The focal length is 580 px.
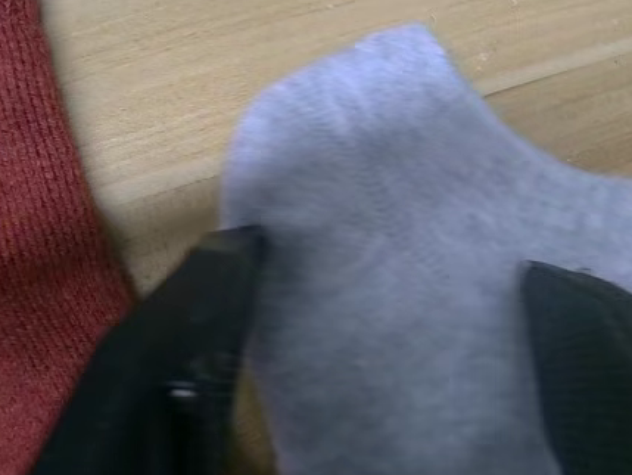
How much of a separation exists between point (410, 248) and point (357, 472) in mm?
41

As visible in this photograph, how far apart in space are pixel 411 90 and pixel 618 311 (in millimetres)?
67

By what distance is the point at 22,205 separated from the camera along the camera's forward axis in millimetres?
111

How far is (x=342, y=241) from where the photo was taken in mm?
110

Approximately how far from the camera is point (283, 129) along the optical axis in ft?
0.394

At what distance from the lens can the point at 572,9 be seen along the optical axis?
0.441 feet

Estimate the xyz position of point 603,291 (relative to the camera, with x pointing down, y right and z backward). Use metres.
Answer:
(0.008, 0.043, -0.083)

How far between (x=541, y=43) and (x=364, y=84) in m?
0.045

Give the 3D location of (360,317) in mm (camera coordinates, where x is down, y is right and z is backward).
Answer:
(14, 8, -103)

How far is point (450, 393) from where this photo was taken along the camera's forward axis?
3.90 inches

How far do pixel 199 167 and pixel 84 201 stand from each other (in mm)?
23

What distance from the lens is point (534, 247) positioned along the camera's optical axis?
11.4cm

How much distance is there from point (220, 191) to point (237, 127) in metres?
0.015

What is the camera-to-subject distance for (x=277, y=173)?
11.7cm

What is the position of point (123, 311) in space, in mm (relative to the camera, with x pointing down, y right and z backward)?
(14, -35, -108)

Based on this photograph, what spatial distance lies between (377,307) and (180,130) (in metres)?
0.055

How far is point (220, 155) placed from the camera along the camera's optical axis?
11.9cm

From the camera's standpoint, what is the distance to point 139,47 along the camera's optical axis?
0.126 m
